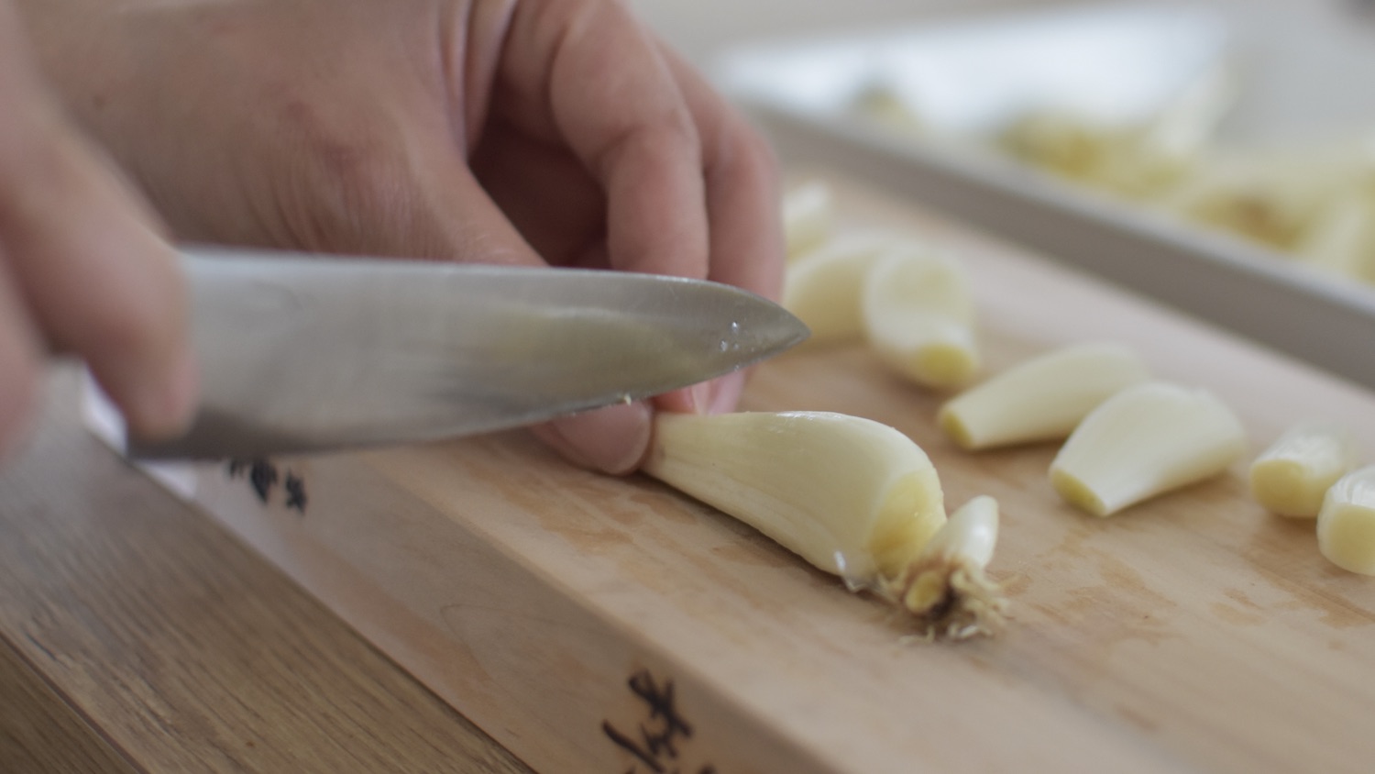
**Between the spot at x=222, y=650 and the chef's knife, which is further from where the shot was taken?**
the spot at x=222, y=650

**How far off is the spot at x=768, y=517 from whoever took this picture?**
0.409 m

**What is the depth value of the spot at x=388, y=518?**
0.428 m

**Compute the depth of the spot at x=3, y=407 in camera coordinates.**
0.299 m

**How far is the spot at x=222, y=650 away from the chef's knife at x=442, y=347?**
0.117 m

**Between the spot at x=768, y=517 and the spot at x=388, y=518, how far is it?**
0.094 m

